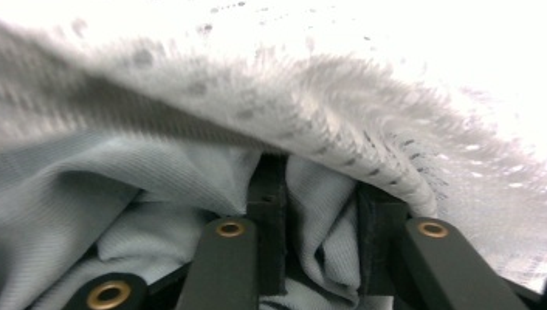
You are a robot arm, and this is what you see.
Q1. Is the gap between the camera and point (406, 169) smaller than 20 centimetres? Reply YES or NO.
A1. YES

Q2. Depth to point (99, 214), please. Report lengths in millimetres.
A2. 85 millimetres

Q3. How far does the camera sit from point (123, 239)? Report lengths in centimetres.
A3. 8.7 centimetres

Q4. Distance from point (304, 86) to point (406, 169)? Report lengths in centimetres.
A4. 3.2 centimetres

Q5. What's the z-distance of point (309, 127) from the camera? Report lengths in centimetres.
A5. 6.9 centimetres

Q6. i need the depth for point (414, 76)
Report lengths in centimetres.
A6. 7.3 centimetres

